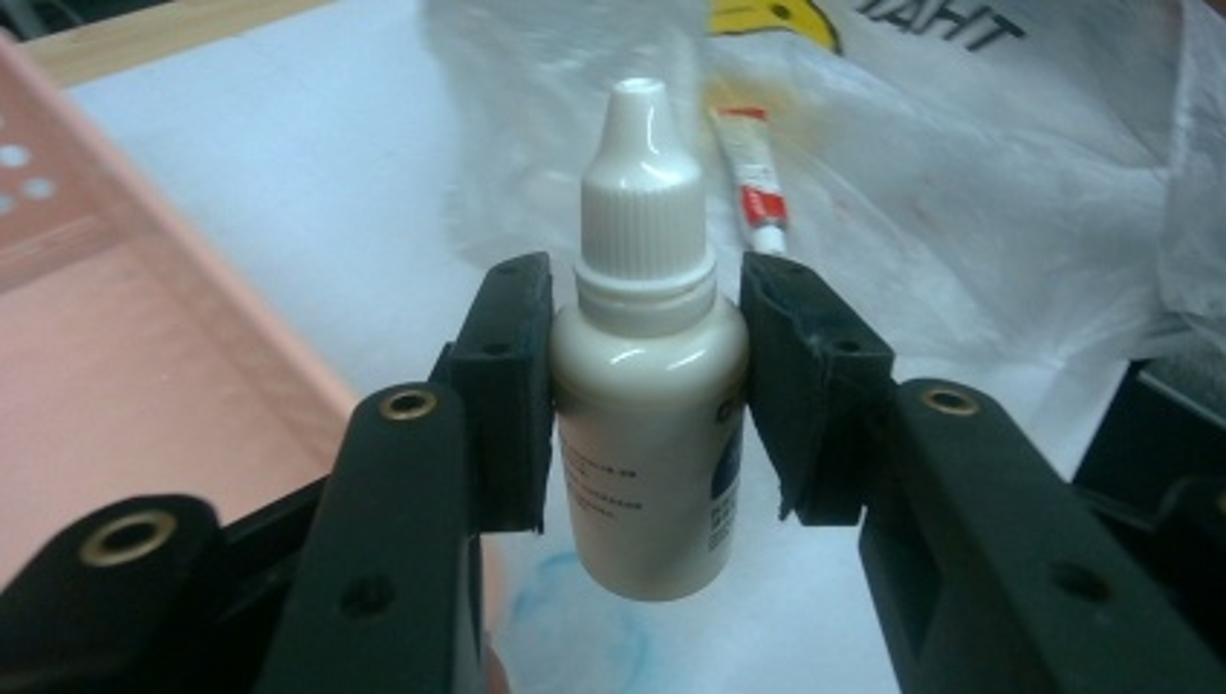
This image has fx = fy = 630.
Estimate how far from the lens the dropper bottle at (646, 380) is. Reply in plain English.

I'd estimate 9.5 cm.

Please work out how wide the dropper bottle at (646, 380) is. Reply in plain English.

Around 3.1 cm, I'd say.

